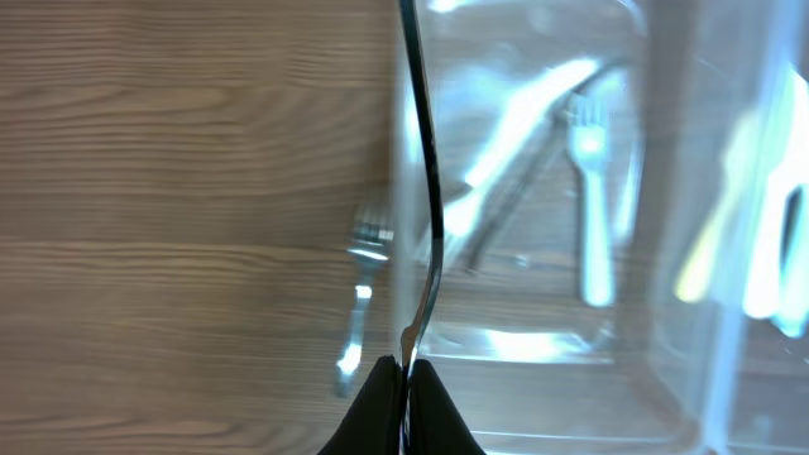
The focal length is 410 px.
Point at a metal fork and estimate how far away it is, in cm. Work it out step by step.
Position in the image: (372, 233)
Edges: (336, 391), (381, 194)
Apparent size = sqrt((381 - 336)^2 + (391 - 194)^2) = 202 px
Actual size ≈ 17.3 cm
Distance = focal length * actual size / apparent size = 410 * 17.3 / 202 = 35.1 cm
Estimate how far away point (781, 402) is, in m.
0.335
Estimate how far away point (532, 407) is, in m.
0.346
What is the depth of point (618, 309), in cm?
32.8
